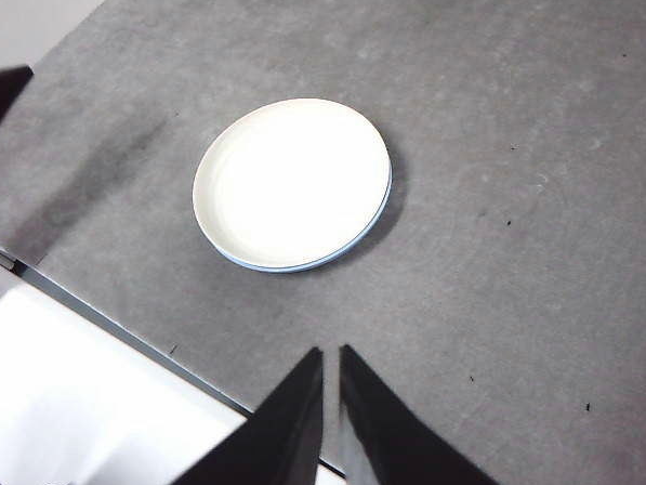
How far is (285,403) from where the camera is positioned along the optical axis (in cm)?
9.1

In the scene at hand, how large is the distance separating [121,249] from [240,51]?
317 mm

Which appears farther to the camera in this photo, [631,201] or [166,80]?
[166,80]

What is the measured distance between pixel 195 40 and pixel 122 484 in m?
0.575

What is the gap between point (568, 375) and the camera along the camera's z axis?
36.4cm

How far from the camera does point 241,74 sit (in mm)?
644

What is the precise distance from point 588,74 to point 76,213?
586 millimetres

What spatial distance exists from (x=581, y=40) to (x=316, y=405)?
0.573 metres

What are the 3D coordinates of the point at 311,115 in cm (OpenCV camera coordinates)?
(-1.3, -13.9, 53.5)

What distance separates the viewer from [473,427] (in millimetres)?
362

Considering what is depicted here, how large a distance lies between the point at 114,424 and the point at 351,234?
10.61 inches

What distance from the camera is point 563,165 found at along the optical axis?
1.498 ft

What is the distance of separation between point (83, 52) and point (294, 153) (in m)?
0.452

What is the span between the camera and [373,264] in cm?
45.1

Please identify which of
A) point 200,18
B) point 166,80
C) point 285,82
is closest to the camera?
point 285,82

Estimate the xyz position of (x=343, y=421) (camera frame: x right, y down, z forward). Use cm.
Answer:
(0.5, 4.1, 11.3)

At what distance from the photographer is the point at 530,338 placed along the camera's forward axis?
0.384 metres

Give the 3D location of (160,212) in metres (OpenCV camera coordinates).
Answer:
(-0.182, -0.033, 0.552)

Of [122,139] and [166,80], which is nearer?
[122,139]

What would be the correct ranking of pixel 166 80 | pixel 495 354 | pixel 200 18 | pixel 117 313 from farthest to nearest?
1. pixel 200 18
2. pixel 166 80
3. pixel 117 313
4. pixel 495 354

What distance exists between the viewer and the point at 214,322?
46.3 centimetres

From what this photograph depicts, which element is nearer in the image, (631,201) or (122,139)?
(631,201)

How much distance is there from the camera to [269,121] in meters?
0.545
